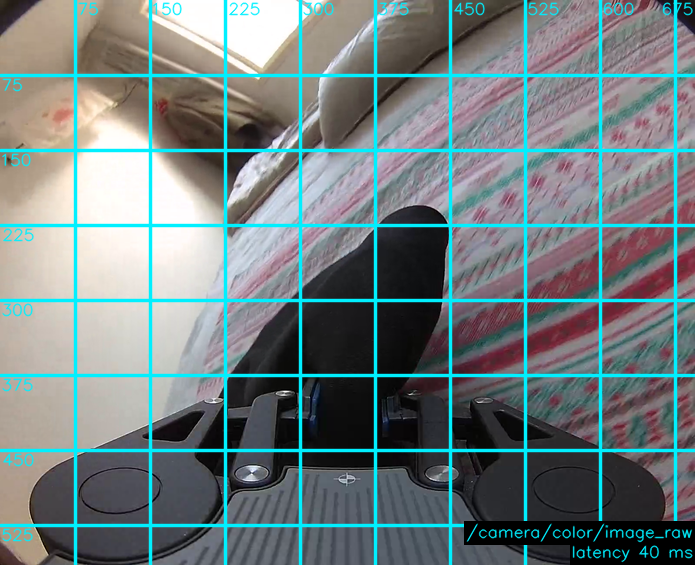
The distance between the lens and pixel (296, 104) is 2.0 m.
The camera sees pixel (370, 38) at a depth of 0.6 m.
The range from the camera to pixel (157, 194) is 1.7 m.
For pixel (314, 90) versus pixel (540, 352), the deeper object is pixel (314, 90).
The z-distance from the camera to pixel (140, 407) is 1.2 m.
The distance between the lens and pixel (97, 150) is 1.4 m.
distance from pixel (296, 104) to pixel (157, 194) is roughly 1.1 m
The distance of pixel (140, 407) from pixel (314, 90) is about 2.2 m.
